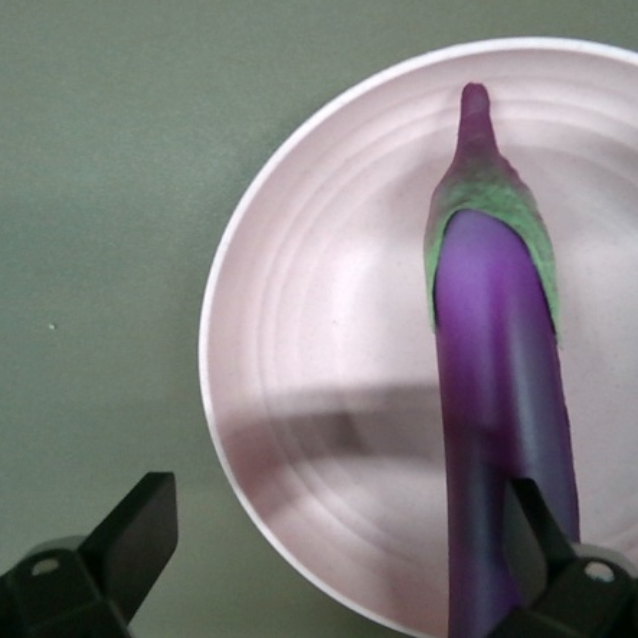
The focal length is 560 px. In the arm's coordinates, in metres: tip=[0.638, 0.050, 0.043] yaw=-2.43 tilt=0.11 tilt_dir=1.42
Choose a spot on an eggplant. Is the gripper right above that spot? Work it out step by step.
Eggplant: pixel (494, 334)
Where the gripper would land: (356, 452)
Error right in the image ~ 0.043 m
Error up in the image ~ 0.054 m
Image right, in the arm's axes = (cos(yaw), sin(yaw)) = (cos(-2.43), sin(-2.43)) = (-0.757, -0.653)
Image up, in the arm's axes = (-sin(yaw), cos(yaw)) = (0.653, -0.757)
Move = error right * image right + error up * image up = 0.043 * (-0.757, -0.653) + 0.054 * (0.653, -0.757) = (0.003, -0.069) m
Goal = tip + move = (0.638, 0.050) + (0.003, -0.069) = (0.641, -0.019) m
Distance to move = sqrt(0.003**2 + (-0.069)**2) = 0.069 m
Lined up (within 0.02 m)? 0.069 >= 0.02, so no
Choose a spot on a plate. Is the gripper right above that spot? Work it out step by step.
Plate: pixel (329, 308)
Where the gripper would land: (356, 452)
Error right in the image ~ -0.008 m
Error up in the image ~ 0.053 m
Image right, in the arm's axes = (cos(yaw), sin(yaw)) = (cos(-2.43), sin(-2.43)) = (-0.757, -0.653)
Image up, in the arm's axes = (-sin(yaw), cos(yaw)) = (0.653, -0.757)
Move = error right * image right + error up * image up = -0.008 * (-0.757, -0.653) + 0.053 * (0.653, -0.757) = (0.041, -0.035) m
Goal = tip + move = (0.638, 0.050) + (0.041, -0.035) = (0.679, 0.015) m
Distance to move = sqrt(0.041**2 + (-0.035)**2) = 0.054 m
Lined up (within 0.02 m)? 0.054 >= 0.02, so no
